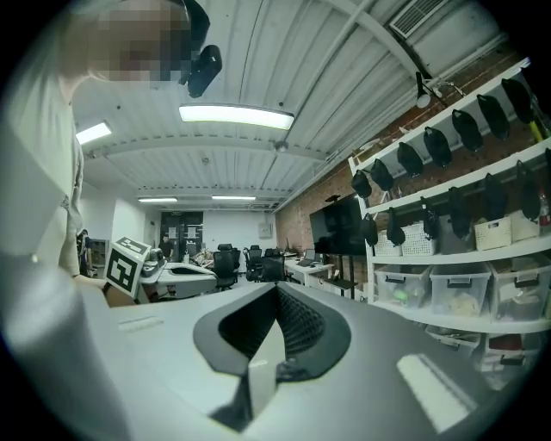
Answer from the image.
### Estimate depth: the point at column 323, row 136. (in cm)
About 185.7 centimeters

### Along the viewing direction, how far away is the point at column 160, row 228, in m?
About 4.208 meters

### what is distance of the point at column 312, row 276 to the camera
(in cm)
About 286.7 centimeters

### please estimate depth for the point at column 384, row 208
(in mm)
About 831 millimeters

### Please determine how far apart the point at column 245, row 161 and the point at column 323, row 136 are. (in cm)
About 151.9 centimeters

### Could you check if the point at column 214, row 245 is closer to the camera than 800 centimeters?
Yep

